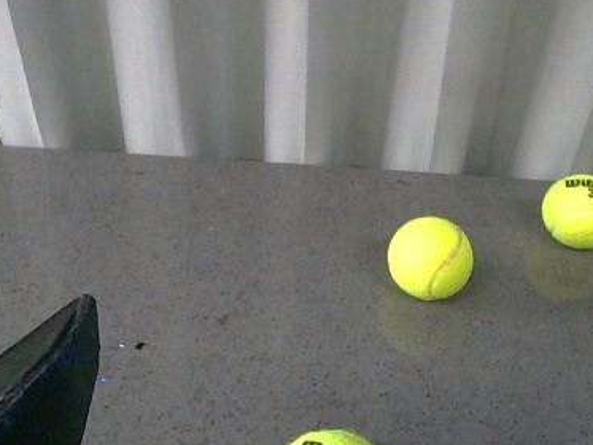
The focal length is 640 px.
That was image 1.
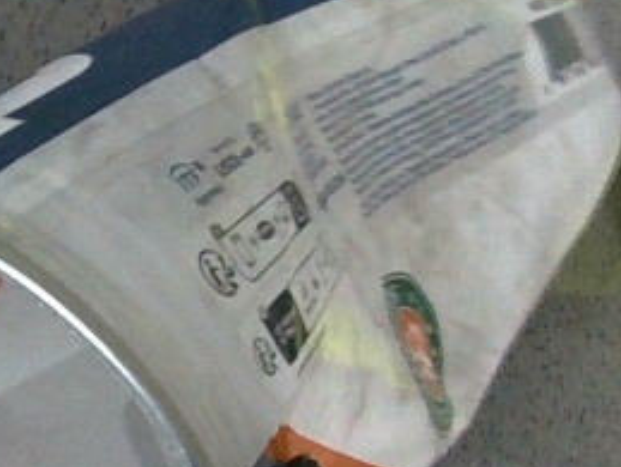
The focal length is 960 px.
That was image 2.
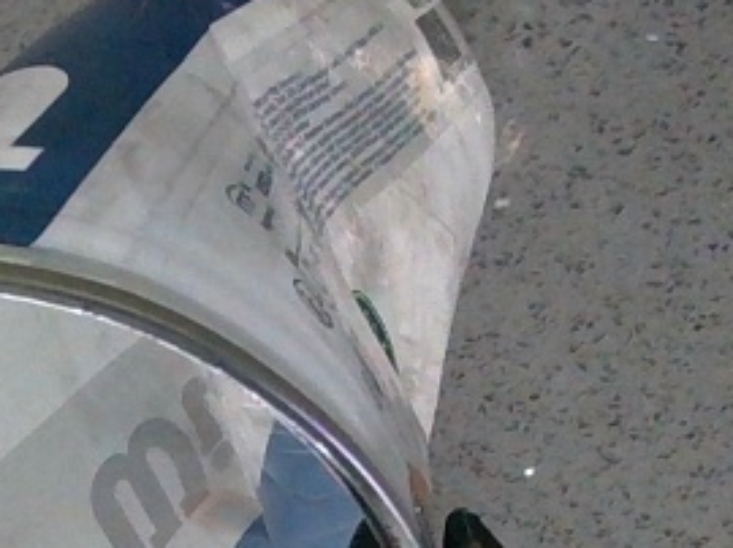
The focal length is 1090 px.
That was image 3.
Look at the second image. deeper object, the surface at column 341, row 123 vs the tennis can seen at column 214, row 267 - the surface at column 341, row 123
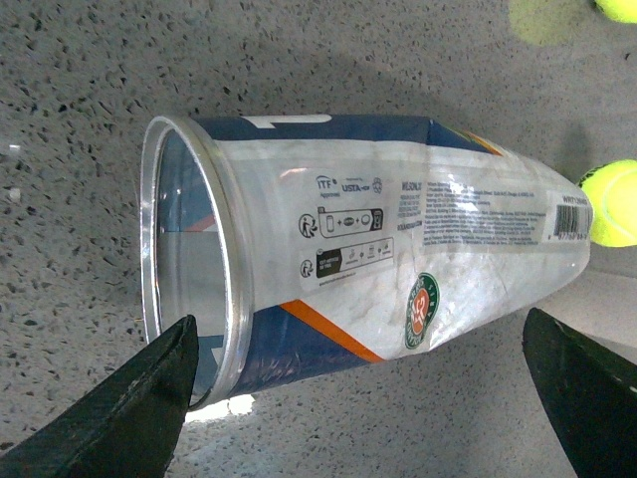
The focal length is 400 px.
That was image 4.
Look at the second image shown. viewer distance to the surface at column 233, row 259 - 11.1 cm
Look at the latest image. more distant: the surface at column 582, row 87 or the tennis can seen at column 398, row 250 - the surface at column 582, row 87
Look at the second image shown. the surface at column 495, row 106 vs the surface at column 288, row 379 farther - the surface at column 495, row 106
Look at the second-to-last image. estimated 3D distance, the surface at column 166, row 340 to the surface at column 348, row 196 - 5.8 cm
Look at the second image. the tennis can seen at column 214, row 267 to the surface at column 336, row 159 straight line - 3.8 cm
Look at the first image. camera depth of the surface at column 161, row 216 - 60.0 cm
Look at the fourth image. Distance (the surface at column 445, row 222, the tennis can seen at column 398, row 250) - 2.9 cm
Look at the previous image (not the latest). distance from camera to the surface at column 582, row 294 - 29.8 cm
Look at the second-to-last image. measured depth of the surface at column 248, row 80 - 13.0 cm
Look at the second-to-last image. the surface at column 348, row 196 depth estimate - 13.6 cm
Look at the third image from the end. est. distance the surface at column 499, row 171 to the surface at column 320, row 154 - 5.0 cm
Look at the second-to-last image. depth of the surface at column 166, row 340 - 8.1 cm
